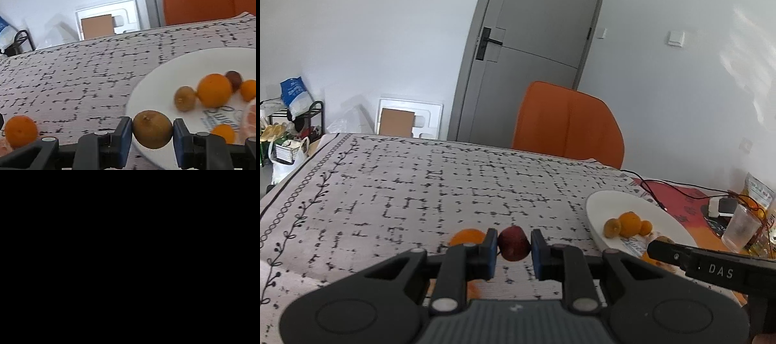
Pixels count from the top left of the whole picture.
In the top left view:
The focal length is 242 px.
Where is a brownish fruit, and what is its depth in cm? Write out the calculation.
Position in the image: (152, 133)
Edge pixels: (153, 110), (153, 149)
Apparent size = 149 - 110 = 39 px
Physical size: about 2.1 cm
Depth = focal length * physical size / apparent size = 242 * 2.1 / 39 = 13.0 cm
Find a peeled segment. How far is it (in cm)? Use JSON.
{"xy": [1, 148], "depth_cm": 23.4}
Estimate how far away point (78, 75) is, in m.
0.394
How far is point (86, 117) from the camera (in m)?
0.294
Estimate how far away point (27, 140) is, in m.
0.251
